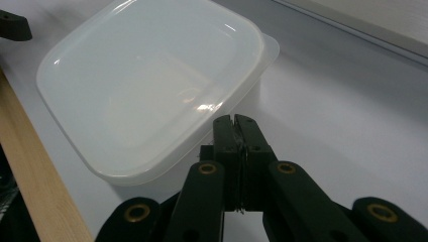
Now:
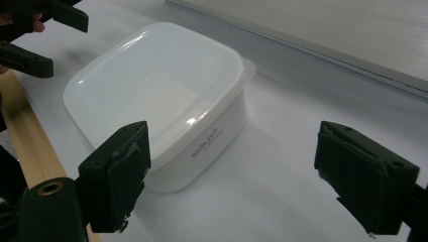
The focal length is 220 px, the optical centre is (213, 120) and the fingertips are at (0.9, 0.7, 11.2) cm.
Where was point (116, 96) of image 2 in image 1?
[102, 78]
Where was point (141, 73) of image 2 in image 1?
[134, 47]
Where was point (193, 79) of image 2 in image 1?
[201, 58]
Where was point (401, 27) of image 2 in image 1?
out of view
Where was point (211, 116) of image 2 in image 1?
[226, 108]
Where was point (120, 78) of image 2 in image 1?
[106, 53]
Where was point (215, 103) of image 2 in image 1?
[231, 92]
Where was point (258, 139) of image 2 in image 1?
[274, 130]
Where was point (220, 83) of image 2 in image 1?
[236, 65]
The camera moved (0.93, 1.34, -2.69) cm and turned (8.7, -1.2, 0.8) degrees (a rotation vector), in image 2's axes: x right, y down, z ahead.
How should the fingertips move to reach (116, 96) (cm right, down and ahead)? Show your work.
In image 1: (102, 78)
Lens distortion: small
Corrected for the turn = (102, 78) rotated by (-8.7, 1.2, -0.8) degrees = (109, 114)
Parallax in y = 114 - 96 = 18 px
Pixels from centre = 114 - 120 = -6 px
Depth = (focal length · move down - pixels from centre · move ahead) / parallax = (220 · 1.34 - (-6) · (-2.69)) / 18 = (294.8 - 16.14) / 18 = 278.66 / 18 = 15.5 cm
Right of the camera = (x - centre x) · depth / focal length = (116 - 213) · 15.5 / 220 = -6.8 cm
Down from the camera = (y - centre y) · depth / focal length = (96 - 120) · 15.5 / 220 = -1.7 cm
Offset = (right, down, depth) - fingertips = (-6.8, -1.7, 15.5) - (0.9, 0.7, 11.2) = (-7.7, -2.4, 4.3) cm
Between the fingers? no
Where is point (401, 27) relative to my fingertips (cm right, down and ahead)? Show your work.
In image 1: out of view, so can't triangulate
Depth ≈ 19.9 cm
Right of the camera = (x - centre x) · depth / focal length = (401 - 213) · 19.9 / 220 = 17.0 cm
Down from the camera = (y - centre y) · depth / focal length = (27 - 120) · 19.9 / 220 = -8.4 cm
Offset = (right, down, depth) - fingertips = (17.0, -8.4, 19.9) - (0.9, 0.7, 11.2) = (16.1, -9.1, 8.7) cm
Between the fingers? no
